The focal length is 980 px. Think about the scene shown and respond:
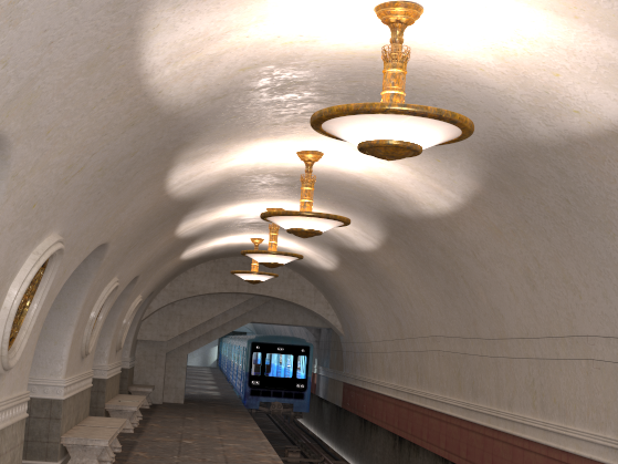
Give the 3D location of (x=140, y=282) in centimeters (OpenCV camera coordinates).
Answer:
(-315, 95, 1825)

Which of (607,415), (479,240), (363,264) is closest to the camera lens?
(607,415)

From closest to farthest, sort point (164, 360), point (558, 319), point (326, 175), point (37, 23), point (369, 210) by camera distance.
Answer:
point (37, 23) → point (558, 319) → point (326, 175) → point (369, 210) → point (164, 360)

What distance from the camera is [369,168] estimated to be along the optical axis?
11300 mm

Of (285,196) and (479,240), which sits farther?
(285,196)

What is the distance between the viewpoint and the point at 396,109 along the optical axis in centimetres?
562

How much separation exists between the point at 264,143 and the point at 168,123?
256 cm

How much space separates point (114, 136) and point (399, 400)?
12.7 metres

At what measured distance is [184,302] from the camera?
25768 millimetres

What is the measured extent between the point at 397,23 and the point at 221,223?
1106 cm

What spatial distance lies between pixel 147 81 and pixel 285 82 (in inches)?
69.4

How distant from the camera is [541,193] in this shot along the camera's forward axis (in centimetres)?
883

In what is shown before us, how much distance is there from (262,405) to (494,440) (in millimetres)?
21219

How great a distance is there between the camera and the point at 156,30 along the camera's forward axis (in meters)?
5.46

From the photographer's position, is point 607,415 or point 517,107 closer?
point 517,107

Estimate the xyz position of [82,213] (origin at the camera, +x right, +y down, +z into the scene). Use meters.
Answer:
(-1.97, -0.16, 8.44)

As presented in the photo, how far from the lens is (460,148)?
9136 mm

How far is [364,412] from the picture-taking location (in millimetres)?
22508

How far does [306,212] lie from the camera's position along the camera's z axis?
34.1 ft

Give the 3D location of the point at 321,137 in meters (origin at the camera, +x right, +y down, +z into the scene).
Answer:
(0.12, -0.97, 10.16)

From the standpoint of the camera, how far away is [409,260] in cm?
1478

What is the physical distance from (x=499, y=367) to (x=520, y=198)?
155 inches

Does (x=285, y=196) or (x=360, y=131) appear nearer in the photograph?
(x=360, y=131)
